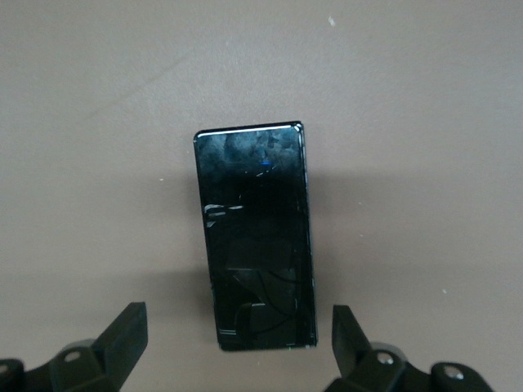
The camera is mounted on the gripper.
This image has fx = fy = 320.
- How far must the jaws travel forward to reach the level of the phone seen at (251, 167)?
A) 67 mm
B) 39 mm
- B) 39 mm
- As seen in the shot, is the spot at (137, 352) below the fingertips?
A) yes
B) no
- A) yes
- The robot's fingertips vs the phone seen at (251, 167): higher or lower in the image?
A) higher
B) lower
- B) lower
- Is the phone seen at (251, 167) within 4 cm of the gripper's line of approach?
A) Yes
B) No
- B) No
